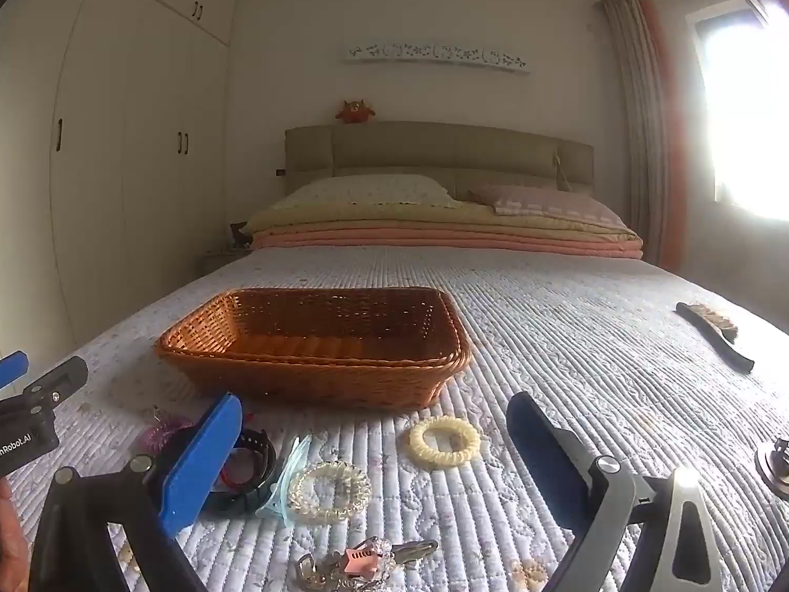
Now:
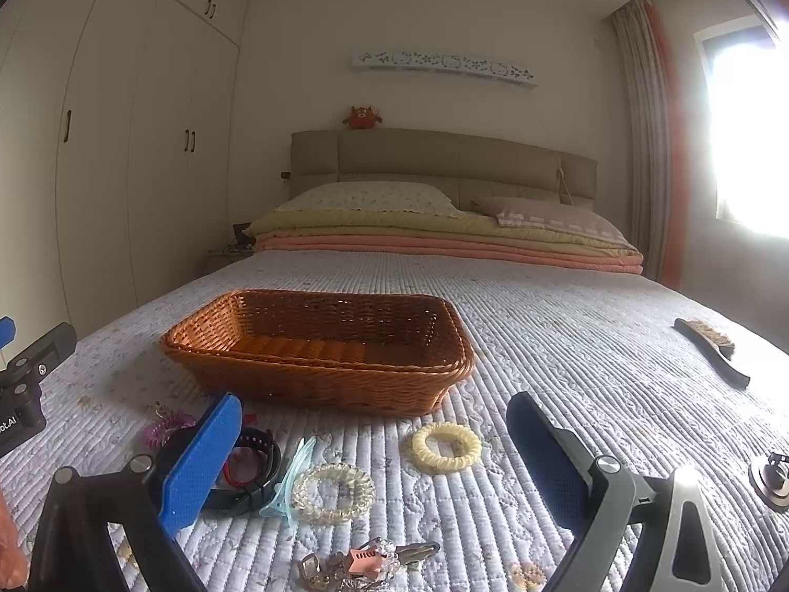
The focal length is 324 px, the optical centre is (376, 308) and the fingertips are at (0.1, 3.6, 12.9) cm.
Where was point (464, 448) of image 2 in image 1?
[462, 442]
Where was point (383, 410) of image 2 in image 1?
[379, 405]
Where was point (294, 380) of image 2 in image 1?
[289, 378]
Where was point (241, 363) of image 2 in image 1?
[235, 364]
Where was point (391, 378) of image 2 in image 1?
[386, 373]
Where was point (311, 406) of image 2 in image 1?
[308, 403]
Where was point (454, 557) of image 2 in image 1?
[453, 555]
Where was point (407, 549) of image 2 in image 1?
[404, 547]
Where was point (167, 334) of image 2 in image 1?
[162, 338]
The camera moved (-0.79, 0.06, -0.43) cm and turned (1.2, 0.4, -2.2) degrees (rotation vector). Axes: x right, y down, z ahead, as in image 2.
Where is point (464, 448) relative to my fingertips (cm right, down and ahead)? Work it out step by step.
Match in image 1: (462, 442)
Lens distortion: too large to triangulate
Depth by eye: about 23.4 cm
Right of the camera: about 7.0 cm
Down from the camera: about 11.2 cm
From the fingertips = (right, down, depth) - fingertips = (7.0, 11.2, 23.4) - (0.1, 3.6, 12.9) = (6.9, 7.6, 10.5) cm
Between the fingers? no
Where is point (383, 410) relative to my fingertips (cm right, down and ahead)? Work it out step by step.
Match in image 1: (379, 405)
Lens distortion: small
Corrected for the turn = (379, 405) rotated by (-1.2, -0.4, 2.2) degrees = (373, 412)
Shift in x = 373 - 383 = -10 px
Pixels from centre = 373 - 376 = -3 px
Depth = (focal length * move right - pixels from centre * move ahead) / shift = (324 * (-0.79) - (-3) * (-0.43)) / (-10) = (-255.96 - 1.29) / (-10) = -257.25 / (-10) = 25.7 cm
Right of the camera: about 0.6 cm
Down from the camera: about 8.4 cm
From the fingertips = (right, down, depth) - fingertips = (0.6, 8.4, 25.7) - (0.1, 3.6, 12.9) = (0.5, 4.8, 12.8) cm
Between the fingers? no
